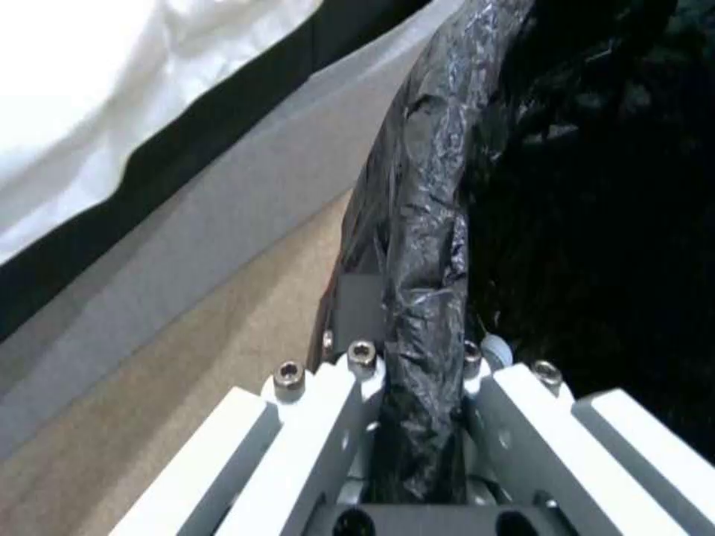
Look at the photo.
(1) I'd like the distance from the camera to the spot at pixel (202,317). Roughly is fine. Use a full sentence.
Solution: Along the camera's viewing axis, the spot at pixel (202,317) is 55cm out.
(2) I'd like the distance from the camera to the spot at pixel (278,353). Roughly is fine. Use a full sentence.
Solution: Along the camera's viewing axis, the spot at pixel (278,353) is 53cm out.
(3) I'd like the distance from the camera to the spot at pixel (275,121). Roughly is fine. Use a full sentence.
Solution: Along the camera's viewing axis, the spot at pixel (275,121) is 50cm out.
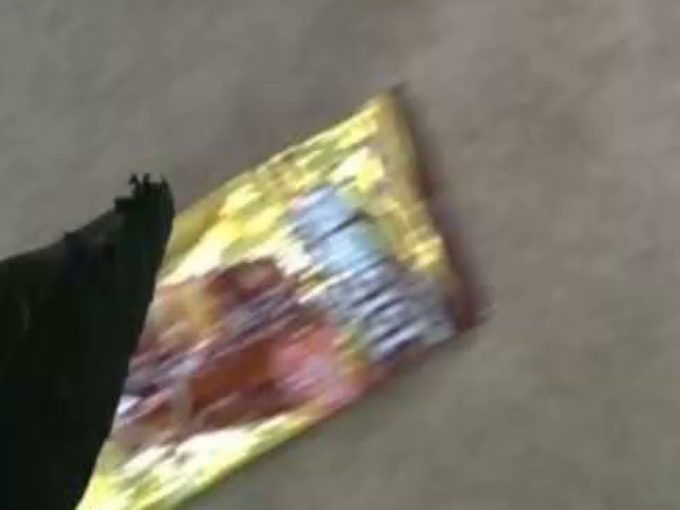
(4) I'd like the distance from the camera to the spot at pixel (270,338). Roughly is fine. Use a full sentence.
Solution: Along the camera's viewing axis, the spot at pixel (270,338) is 25cm out.
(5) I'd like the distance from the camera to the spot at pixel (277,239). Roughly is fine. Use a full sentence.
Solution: Along the camera's viewing axis, the spot at pixel (277,239) is 25cm out.
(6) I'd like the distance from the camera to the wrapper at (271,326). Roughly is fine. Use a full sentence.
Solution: Along the camera's viewing axis, the wrapper at (271,326) is 25cm out.
